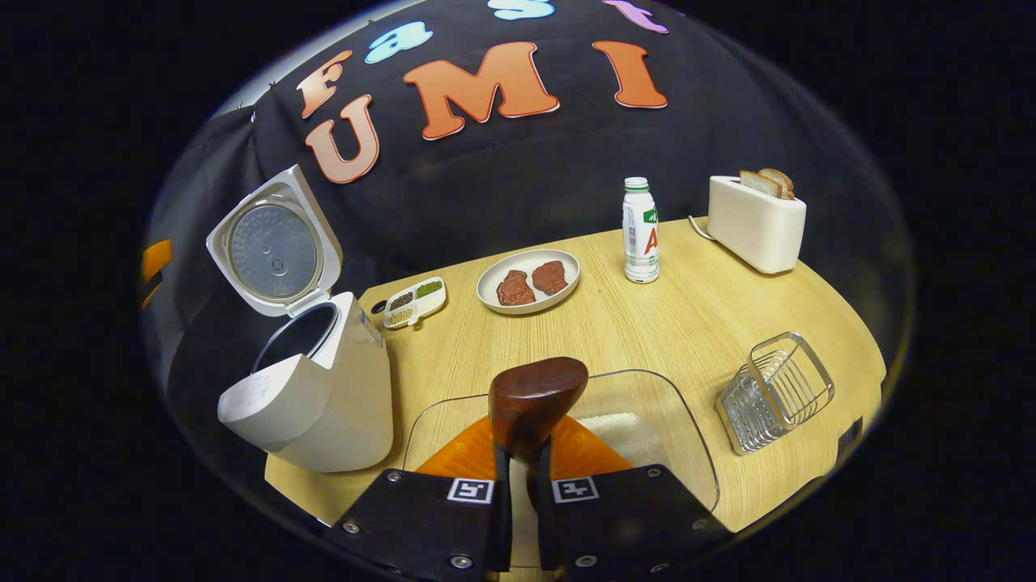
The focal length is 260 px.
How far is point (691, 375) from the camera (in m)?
0.24
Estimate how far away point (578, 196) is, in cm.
64.5
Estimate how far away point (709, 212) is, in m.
0.44
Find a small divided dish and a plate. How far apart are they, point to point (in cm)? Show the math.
Small divided dish: at (408, 305), depth ≈ 57.4 cm
Plate: at (523, 261), depth ≈ 58.3 cm
Offset across the image ≈ 29.6 cm
Depth offset = 58.3 - 57.4 = 0.9 cm
Straight-line distance = sqrt(offset across the image^2 + depth offset^2) = sqrt(29.6^2 + 0.9^2) = 29.6 cm
